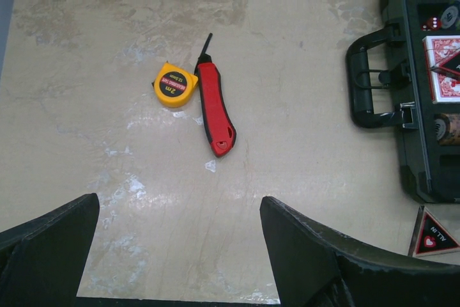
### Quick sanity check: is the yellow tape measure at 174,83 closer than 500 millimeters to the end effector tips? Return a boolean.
True

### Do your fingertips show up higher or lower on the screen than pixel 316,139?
In the photo, the fingertips appear lower than pixel 316,139.

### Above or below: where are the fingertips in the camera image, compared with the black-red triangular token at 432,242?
In the camera image, the fingertips are above the black-red triangular token at 432,242.

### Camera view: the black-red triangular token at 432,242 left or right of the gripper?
For the black-red triangular token at 432,242, it's right.

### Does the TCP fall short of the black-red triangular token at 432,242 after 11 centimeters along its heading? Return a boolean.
False

